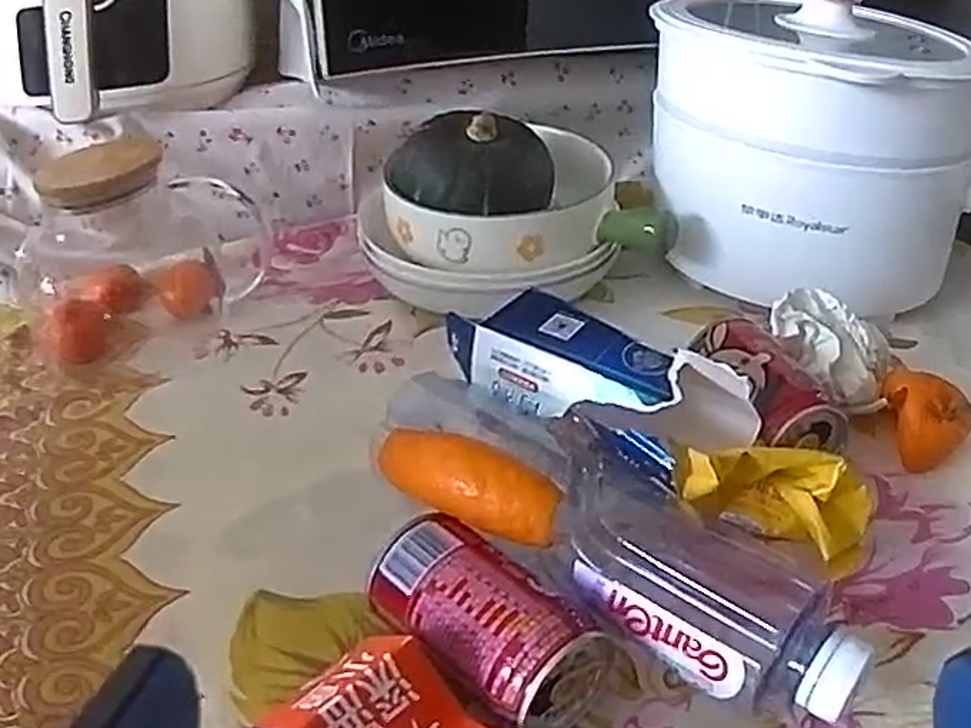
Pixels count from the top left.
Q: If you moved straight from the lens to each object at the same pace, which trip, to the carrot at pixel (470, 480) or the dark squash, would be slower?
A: The dark squash
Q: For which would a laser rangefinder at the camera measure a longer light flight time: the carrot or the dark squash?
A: The dark squash
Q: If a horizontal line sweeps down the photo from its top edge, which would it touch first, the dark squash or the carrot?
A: The dark squash
